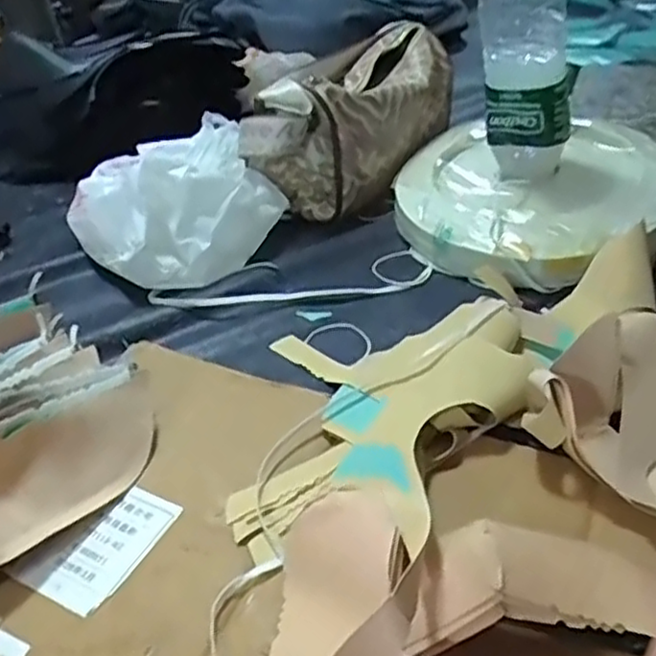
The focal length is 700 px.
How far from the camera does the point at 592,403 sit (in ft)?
1.441

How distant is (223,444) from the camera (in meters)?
0.464

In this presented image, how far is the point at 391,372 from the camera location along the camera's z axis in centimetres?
48.9

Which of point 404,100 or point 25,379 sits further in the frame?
point 404,100

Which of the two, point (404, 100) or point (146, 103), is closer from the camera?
point (404, 100)

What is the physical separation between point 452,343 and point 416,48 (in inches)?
14.56

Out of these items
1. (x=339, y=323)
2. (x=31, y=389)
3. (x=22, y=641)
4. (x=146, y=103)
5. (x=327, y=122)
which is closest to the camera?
(x=22, y=641)

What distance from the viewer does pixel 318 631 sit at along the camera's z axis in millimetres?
341

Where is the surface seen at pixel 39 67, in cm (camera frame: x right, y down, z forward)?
(-33.0, -29.8, 80.5)

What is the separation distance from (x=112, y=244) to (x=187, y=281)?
0.073m

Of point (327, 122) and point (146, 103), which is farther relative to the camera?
point (146, 103)

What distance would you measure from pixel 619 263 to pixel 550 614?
0.903ft

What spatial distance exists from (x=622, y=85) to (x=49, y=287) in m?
0.666

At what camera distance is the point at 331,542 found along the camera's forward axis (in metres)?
0.372

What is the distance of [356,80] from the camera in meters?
0.679

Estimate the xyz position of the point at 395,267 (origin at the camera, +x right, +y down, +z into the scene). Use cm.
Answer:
(5.9, -5.3, 61.0)

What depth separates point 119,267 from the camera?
0.601 m

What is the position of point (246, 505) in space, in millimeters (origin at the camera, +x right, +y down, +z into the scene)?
(-48, 106, 420)

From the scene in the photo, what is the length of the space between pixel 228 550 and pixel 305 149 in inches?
14.62

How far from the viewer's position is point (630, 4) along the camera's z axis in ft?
3.704

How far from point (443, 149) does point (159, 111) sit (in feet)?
1.136

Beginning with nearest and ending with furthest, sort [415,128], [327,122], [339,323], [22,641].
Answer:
[22,641] → [339,323] → [327,122] → [415,128]

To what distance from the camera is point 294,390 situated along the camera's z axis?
49.7 cm
